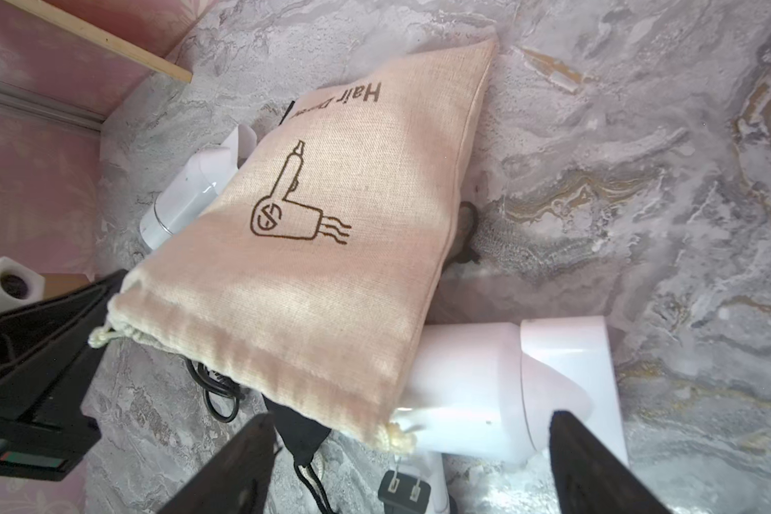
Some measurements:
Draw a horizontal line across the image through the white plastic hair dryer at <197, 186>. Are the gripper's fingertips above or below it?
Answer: Below.
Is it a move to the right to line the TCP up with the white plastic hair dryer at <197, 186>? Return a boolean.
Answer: False
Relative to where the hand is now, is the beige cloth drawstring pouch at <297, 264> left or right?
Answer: Left.
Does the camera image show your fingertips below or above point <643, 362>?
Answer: Below.
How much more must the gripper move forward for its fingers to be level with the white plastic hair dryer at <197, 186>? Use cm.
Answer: 27 centimetres.
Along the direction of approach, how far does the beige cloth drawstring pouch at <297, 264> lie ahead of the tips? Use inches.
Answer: 5 inches.
